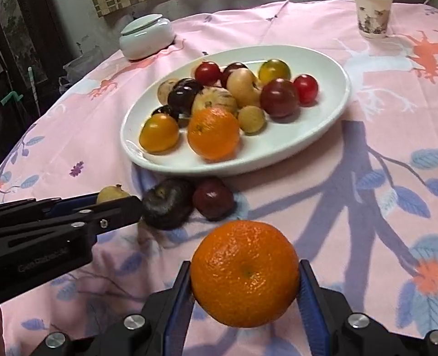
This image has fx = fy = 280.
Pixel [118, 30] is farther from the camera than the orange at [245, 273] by 125.8 centimeters.
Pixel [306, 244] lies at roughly 18.0 centimeters from the camera.
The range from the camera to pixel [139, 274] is 19.8 centimeters.
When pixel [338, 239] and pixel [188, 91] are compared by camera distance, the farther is pixel [188, 91].
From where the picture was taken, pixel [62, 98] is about 57.3 centimeters away.
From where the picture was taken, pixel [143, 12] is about 124.1 centimeters away.
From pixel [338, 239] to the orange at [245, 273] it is 10.5 centimeters.
